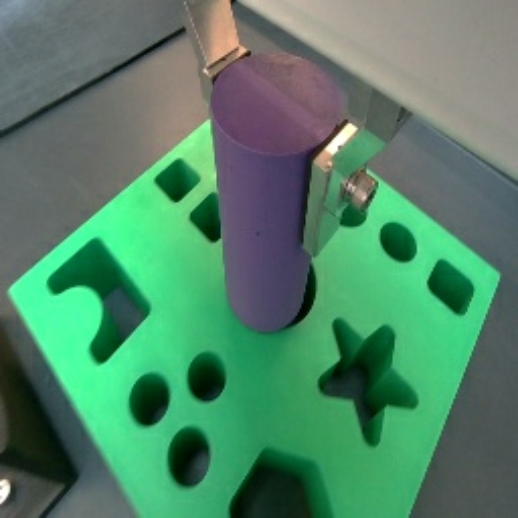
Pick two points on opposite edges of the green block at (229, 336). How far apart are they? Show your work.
Real span ≈ 25.1 cm
Edge pixels: (39, 265), (447, 418)
Span in pixels = √((447 - 39)² + (418 - 265)²) = 436 px
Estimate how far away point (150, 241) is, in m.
0.211
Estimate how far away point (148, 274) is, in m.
0.200
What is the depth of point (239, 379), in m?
0.174
